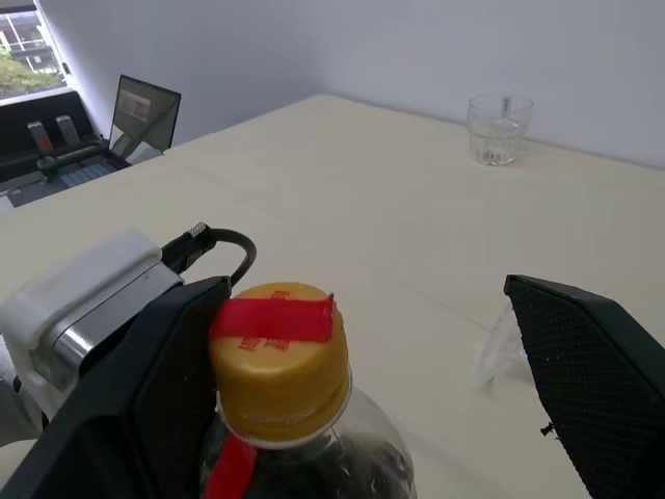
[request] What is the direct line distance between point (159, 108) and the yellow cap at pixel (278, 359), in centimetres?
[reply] 94.5 centimeters
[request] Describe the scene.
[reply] A bottle with red tape over its lid stands close to the camera, between two dark textured gripper fingers. Behind it is a pale table with a clear glass near a plain wall. At the upper left are a window and a dark screen or panel beside some equipment.
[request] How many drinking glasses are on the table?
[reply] Just one.
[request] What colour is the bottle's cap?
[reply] The cap is a golden yellow.
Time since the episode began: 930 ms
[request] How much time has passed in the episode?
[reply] 930 ms
